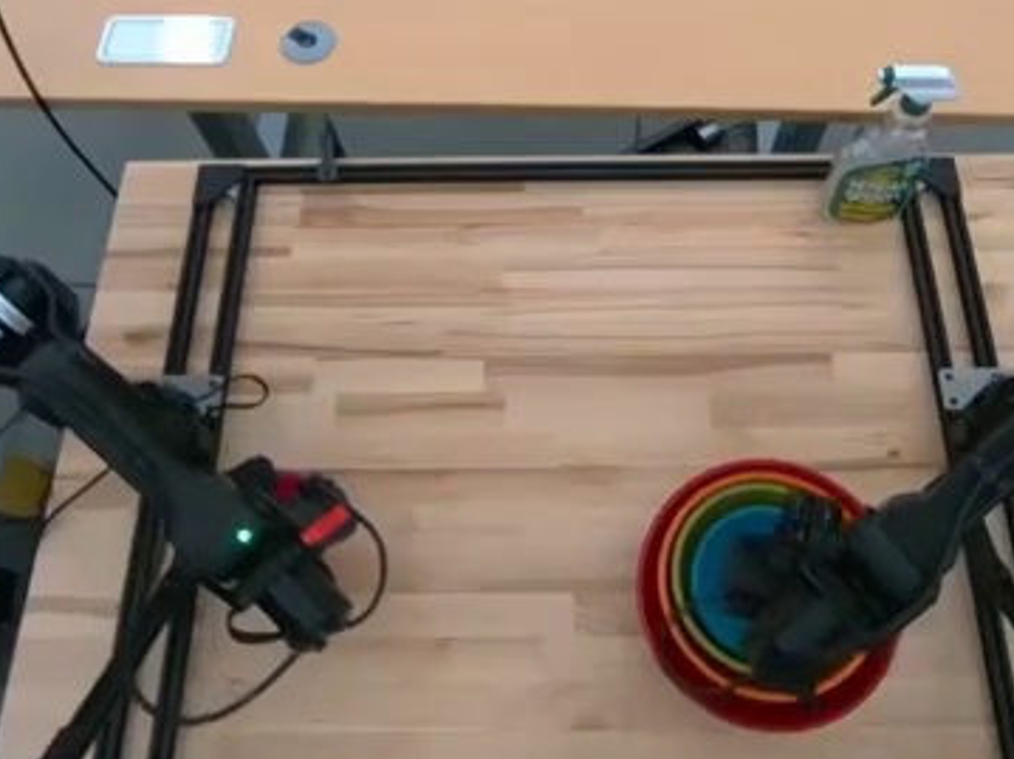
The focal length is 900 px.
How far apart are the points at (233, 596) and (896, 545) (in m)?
0.525
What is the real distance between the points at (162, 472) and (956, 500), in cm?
58.9
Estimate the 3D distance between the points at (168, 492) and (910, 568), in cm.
55.4
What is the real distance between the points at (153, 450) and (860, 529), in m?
0.530
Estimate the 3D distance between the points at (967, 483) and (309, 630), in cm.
52.5
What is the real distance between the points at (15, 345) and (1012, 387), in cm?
89.5
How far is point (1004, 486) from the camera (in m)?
0.633
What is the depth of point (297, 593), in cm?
74.8
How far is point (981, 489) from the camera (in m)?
0.638
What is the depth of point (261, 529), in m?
0.713
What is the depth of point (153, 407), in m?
0.882
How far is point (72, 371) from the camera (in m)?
0.656
